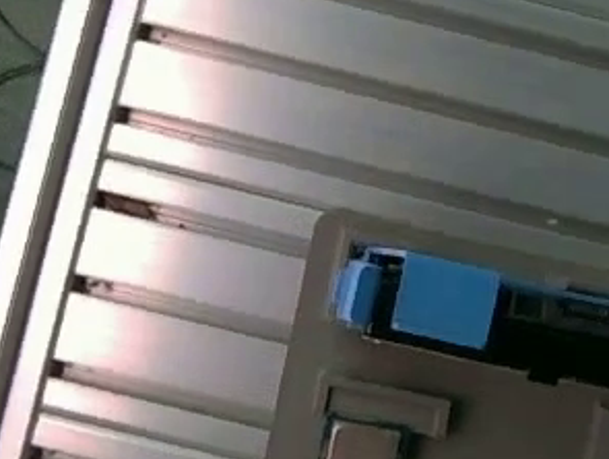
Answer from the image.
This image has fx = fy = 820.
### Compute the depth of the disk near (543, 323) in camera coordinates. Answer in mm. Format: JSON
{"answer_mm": 220}

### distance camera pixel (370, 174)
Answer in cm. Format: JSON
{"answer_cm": 38.1}

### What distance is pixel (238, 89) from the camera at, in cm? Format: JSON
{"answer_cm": 38.5}

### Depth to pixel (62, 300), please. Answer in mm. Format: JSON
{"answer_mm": 386}

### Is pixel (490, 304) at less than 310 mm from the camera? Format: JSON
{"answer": true}

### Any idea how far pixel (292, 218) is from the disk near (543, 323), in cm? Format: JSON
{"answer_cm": 17.8}

